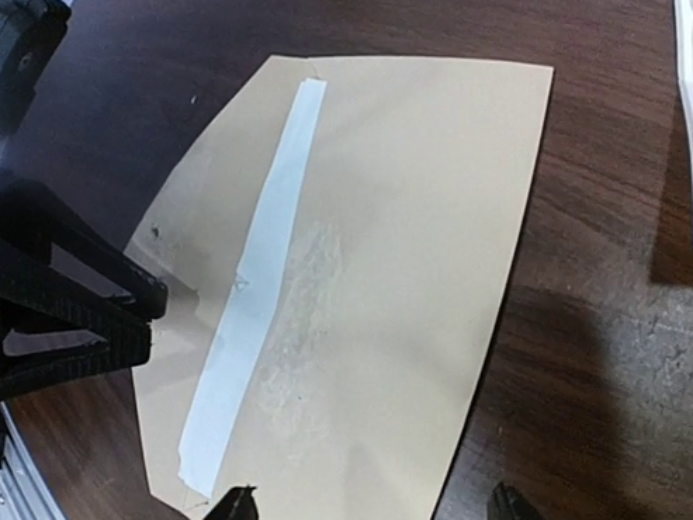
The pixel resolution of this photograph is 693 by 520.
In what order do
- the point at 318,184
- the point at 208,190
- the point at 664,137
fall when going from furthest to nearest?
1. the point at 208,190
2. the point at 318,184
3. the point at 664,137

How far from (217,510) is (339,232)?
116mm

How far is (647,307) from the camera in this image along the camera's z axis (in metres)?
0.120

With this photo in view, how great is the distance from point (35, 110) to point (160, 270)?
0.333 m

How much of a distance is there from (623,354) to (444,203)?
7.7 centimetres

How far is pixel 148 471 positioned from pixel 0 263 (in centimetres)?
14.1

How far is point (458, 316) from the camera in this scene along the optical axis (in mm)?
150

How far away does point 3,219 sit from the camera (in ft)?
0.498

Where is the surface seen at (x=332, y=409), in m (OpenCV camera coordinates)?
(-0.005, 0.054, 0.166)

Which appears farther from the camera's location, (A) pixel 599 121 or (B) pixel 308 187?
(B) pixel 308 187

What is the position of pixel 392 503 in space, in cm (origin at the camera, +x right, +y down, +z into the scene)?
(1.5, 8.3, 14.8)

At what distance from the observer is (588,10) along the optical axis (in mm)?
143

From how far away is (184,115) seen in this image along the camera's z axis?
0.251m

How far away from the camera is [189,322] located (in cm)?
21.4

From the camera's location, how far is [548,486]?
0.409 ft

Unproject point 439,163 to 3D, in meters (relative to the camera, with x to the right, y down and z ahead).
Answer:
(0.033, -0.034, 0.164)

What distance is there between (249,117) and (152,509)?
8.06 inches

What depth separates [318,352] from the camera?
0.570 ft

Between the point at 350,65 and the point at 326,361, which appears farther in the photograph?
the point at 350,65

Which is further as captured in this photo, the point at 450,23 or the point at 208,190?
the point at 208,190

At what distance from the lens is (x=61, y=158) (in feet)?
1.109

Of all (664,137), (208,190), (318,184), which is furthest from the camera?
(208,190)

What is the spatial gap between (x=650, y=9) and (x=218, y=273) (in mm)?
207
